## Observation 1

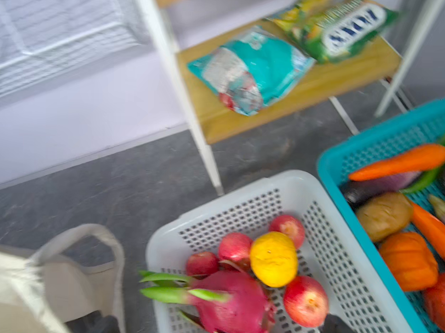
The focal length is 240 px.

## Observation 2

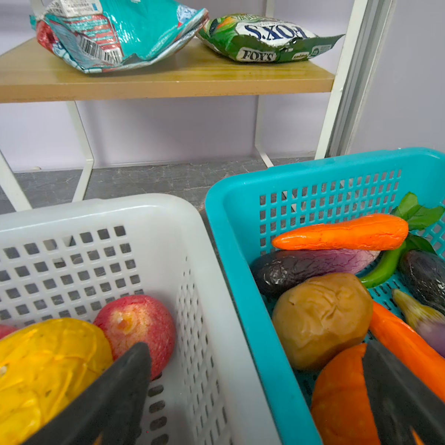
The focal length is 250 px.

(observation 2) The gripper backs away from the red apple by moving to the right.
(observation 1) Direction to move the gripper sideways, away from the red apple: left.
